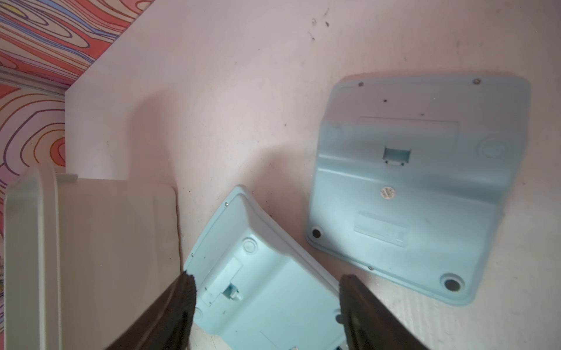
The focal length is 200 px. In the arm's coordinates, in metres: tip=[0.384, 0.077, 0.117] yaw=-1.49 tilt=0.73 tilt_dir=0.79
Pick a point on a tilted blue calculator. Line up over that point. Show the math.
Tilted blue calculator: at (266, 302)
Where the gripper would land: (324, 242)
Error right in the image ≈ -0.040 m
Error up in the image ≈ -0.045 m
Image right, in the arm's axes = (cos(yaw), sin(yaw)) = (cos(-1.49), sin(-1.49)) = (0.081, -0.997)
Image up, in the arm's axes = (-sin(yaw), cos(yaw)) = (0.997, 0.081)
Move = error right · image right + error up · image up = -0.040 · (0.081, -0.997) + (-0.045) · (0.997, 0.081) = (-0.048, 0.036) m
Goal = tip + move = (0.384, 0.077) + (-0.048, 0.036) = (0.336, 0.113) m
Length of the move = √((-0.048)² + 0.036²) = 0.060 m
Lined up before moving (within 0.02 m)? 0.060 ≥ 0.02, so no
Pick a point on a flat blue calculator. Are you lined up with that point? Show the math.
Flat blue calculator: at (410, 187)
Where the gripper would land: (324, 242)
Error right in the image ≈ 0.063 m
Error up in the image ≈ 0.046 m
Image right, in the arm's axes = (cos(yaw), sin(yaw)) = (cos(-1.49), sin(-1.49)) = (0.081, -0.997)
Image up, in the arm's axes = (-sin(yaw), cos(yaw)) = (0.997, 0.081)
Move = error right · image right + error up · image up = 0.063 · (0.081, -0.997) + 0.046 · (0.997, 0.081) = (0.051, -0.059) m
Goal = tip + move = (0.384, 0.077) + (0.051, -0.059) = (0.435, 0.018) m
Length of the move = √(0.051² + (-0.059)²) = 0.078 m
Lined up (within 0.02 m)? 0.078 ≥ 0.02, so no
